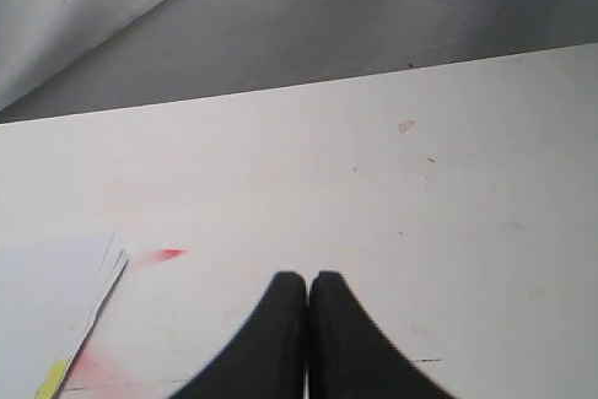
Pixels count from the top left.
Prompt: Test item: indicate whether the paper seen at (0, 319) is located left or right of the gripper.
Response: Left.

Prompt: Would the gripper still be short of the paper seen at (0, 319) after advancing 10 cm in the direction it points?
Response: Yes.

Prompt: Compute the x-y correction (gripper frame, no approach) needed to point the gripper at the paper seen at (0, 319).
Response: 20.2 cm left / 16.4 cm down.

